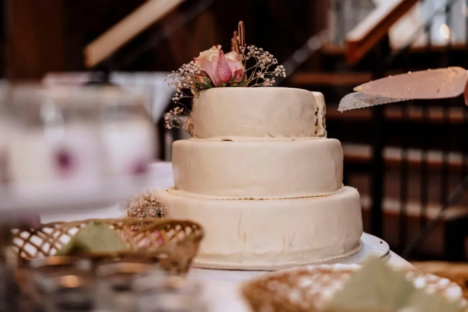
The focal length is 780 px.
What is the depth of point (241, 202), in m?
1.160
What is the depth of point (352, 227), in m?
1.240
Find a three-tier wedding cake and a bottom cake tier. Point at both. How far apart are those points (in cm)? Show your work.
Three-tier wedding cake: pixel (263, 180), depth ≈ 117.5 cm
Bottom cake tier: pixel (271, 229), depth ≈ 115.6 cm
Offset across the image ≈ 7.2 cm
Depth offset = 117.5 − 115.6 = 1.9 cm
Total distance = √(offset across the image² + depth offset²) = √(7.2² + 1.9²) = 7.4 cm
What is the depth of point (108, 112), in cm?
73.6
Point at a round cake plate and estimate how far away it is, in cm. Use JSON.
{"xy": [247, 275], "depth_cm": 111.1}
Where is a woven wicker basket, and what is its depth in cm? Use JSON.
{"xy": [131, 230], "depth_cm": 100.9}
